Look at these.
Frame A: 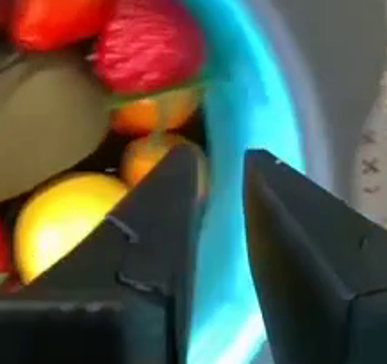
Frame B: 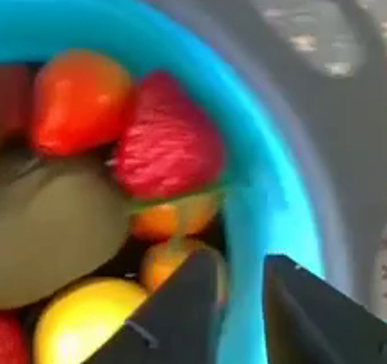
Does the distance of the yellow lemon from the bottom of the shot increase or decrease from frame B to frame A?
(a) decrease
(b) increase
(b)
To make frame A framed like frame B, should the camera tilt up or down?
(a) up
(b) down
(a)
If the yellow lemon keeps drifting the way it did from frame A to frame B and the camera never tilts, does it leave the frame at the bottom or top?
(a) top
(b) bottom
(b)
